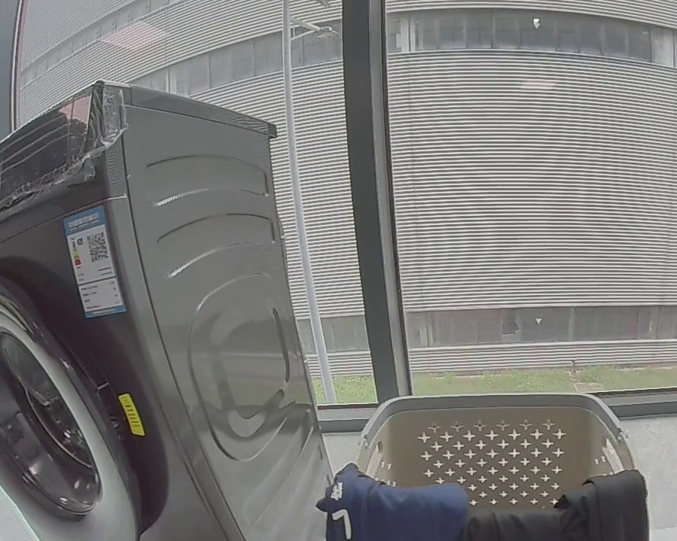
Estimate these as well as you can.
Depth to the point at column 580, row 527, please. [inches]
I'd say 12.1 inches.
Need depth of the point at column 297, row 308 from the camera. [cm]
The camera is 123.4 centimetres from the point at column 297, row 308.
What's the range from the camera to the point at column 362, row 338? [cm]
Close to 119.5 centimetres.
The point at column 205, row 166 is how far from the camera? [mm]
Roughly 571 millimetres from the viewpoint.
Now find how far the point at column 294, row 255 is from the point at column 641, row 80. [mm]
Somewhere around 1104 millimetres.
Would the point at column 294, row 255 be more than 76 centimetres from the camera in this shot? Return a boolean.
True
